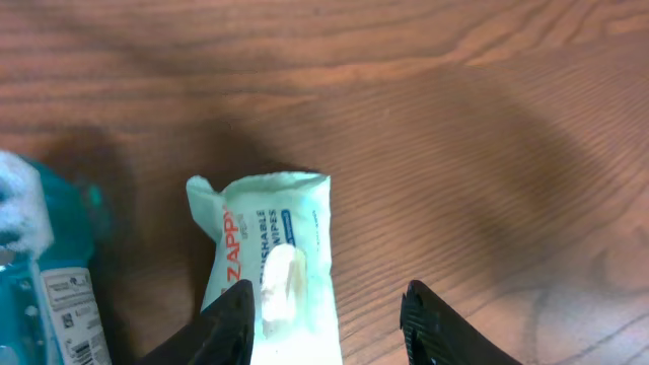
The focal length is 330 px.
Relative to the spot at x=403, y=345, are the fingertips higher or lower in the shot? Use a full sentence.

The fingertips are higher in the shot.

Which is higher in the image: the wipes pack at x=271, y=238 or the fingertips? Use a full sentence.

The wipes pack at x=271, y=238 is higher in the image.

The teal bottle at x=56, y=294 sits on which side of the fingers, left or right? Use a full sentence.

In the photo, the teal bottle at x=56, y=294 is found to the left of the gripper.

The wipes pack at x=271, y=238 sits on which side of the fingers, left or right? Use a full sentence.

In the photo, the wipes pack at x=271, y=238 is found to the left of the gripper.

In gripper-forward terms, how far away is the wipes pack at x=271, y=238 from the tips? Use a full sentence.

The forward offset of the wipes pack at x=271, y=238 from the gripper's fingertips along the gripper's pointing direction is 4.6cm.

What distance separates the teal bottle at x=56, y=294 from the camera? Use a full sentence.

The teal bottle at x=56, y=294 sits 10.0cm from the camera.

